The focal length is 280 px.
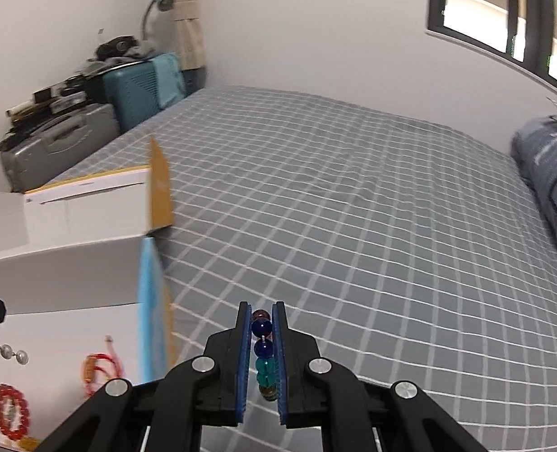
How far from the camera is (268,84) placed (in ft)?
3.656

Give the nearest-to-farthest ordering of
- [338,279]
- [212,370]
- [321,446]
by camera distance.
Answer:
[212,370] → [321,446] → [338,279]

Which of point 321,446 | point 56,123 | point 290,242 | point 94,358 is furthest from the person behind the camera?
point 56,123

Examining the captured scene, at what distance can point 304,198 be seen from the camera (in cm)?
58.9

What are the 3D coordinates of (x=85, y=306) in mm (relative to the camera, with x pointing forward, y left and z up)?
(314, 274, -112)

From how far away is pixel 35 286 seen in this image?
26.4cm

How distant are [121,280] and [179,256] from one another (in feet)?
0.409

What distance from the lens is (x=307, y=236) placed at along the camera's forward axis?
1.598 feet

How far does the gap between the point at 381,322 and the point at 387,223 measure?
0.246 meters

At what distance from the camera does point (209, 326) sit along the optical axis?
327mm

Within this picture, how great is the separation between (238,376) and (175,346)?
279mm

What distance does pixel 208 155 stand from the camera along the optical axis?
734 millimetres

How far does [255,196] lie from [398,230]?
303 millimetres

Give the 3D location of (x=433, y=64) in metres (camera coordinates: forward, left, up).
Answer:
(0.799, -0.585, 0.613)

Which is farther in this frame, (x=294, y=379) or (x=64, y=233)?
(x=64, y=233)

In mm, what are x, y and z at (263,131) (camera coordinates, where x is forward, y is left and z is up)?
(863, 46, 304)

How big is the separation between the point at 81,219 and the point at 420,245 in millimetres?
661

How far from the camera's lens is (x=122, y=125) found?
35.69 inches

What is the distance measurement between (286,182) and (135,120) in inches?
28.48

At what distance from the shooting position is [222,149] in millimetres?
764

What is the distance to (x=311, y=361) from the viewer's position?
7.3 centimetres

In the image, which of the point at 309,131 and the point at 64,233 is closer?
the point at 64,233

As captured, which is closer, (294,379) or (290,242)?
(294,379)
